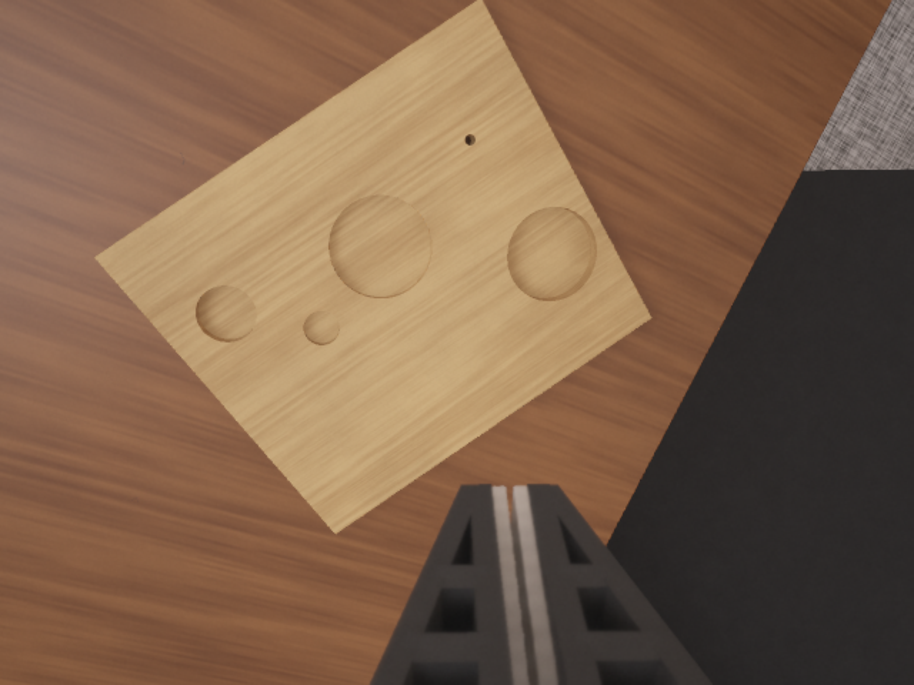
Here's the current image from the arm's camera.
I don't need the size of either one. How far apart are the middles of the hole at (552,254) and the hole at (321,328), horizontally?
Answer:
roughly 0.105 meters
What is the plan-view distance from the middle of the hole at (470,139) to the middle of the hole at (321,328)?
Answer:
roughly 0.099 meters
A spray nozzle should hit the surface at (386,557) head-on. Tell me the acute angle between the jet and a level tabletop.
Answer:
roughly 90°
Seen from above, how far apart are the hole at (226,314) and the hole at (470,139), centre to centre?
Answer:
roughly 0.122 meters
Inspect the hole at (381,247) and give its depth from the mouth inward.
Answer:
roughly 0.004 meters
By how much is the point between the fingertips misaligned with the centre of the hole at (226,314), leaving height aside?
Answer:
roughly 0.068 meters
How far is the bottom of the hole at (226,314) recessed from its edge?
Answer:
roughly 0.005 meters
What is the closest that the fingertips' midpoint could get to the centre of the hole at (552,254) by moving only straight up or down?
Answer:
roughly 0.072 meters
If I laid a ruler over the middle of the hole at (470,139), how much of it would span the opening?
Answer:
roughly 0.004 meters
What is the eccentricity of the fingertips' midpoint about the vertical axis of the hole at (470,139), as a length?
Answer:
roughly 0.070 meters
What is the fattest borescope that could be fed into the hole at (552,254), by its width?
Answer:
roughly 0.042 meters
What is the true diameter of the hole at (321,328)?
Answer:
roughly 0.015 meters
